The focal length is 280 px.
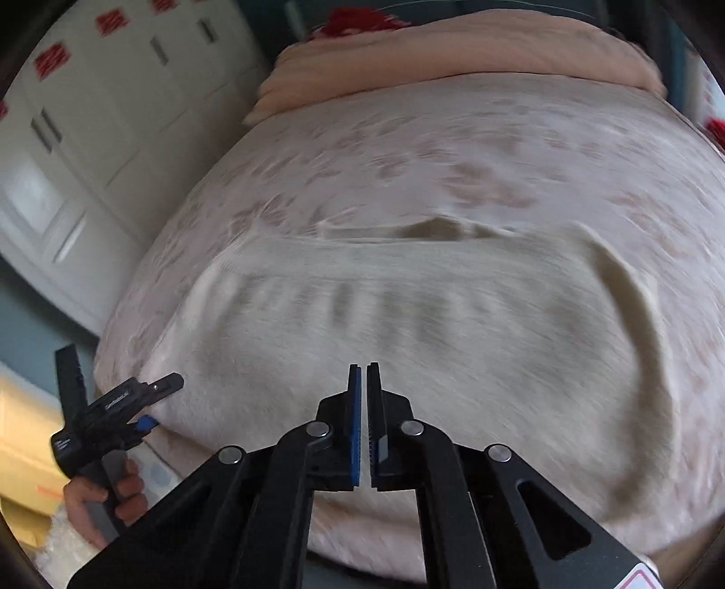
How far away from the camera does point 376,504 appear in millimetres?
159

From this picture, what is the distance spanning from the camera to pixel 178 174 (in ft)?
3.59

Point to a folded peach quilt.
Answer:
(453,50)

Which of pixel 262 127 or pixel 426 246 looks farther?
pixel 262 127

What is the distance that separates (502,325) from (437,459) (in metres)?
0.17

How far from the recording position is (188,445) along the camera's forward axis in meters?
0.22

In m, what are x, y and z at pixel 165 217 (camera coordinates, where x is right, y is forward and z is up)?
(-0.967, 1.067, 0.424)

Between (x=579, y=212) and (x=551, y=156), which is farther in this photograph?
(x=551, y=156)

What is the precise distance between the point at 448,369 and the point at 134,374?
439 mm

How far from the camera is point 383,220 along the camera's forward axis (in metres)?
0.31

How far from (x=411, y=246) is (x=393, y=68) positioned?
29.64 inches

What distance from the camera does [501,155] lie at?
12.61 inches

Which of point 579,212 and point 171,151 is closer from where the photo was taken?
point 579,212

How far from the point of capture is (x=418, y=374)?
0.20 meters

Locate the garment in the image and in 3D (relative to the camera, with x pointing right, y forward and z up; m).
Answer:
(430, 326), at (0.054, 0.223, -0.018)

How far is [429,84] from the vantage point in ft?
1.93

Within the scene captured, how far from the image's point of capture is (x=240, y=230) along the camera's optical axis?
0.40m

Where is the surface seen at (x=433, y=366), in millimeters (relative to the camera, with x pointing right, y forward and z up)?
(53, 204, -47)

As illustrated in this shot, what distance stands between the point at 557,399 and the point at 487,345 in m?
0.07
